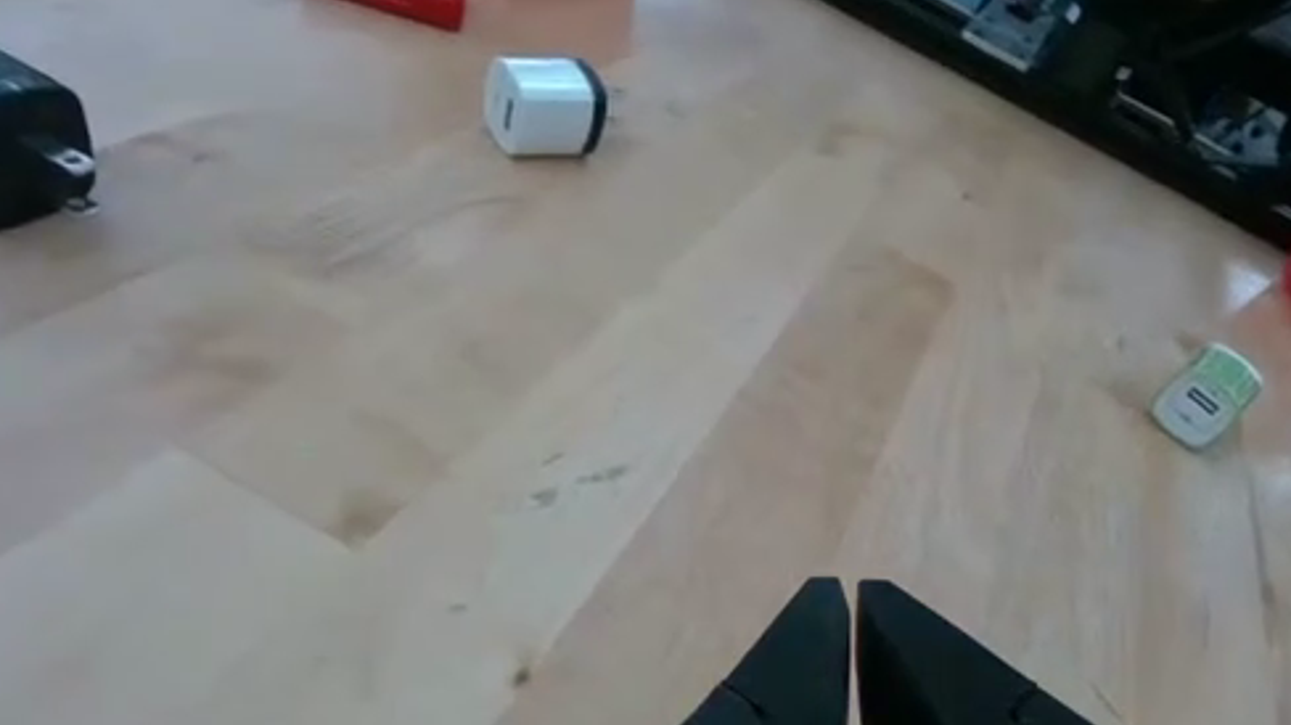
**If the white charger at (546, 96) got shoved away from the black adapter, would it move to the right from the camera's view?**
yes

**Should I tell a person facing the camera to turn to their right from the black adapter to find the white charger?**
no

